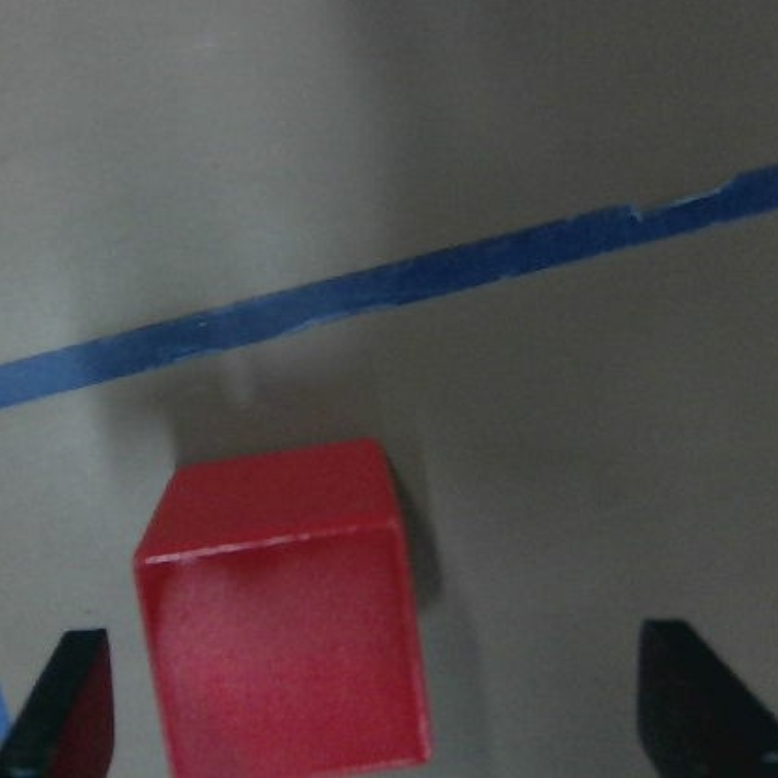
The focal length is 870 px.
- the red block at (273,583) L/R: Left
